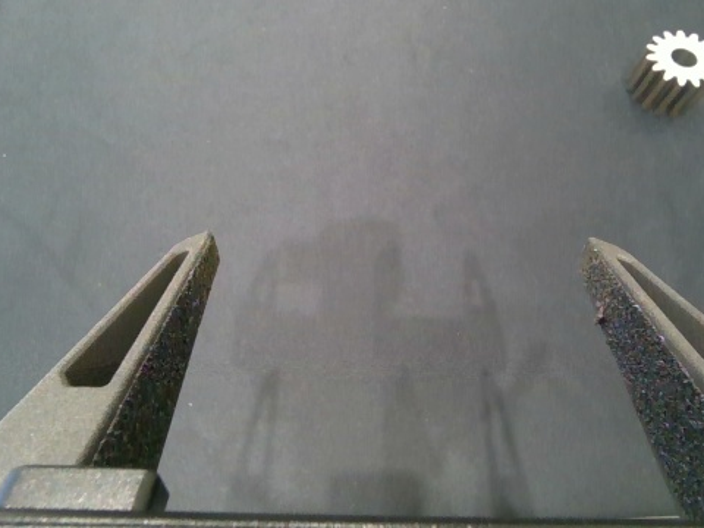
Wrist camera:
Q1. Any idea how wide the small silvery planetary gear is in cm?
A1. 4.0cm

Q2. What depth would a depth sensor at the camera report for the small silvery planetary gear in cm?
A2. 26.6cm

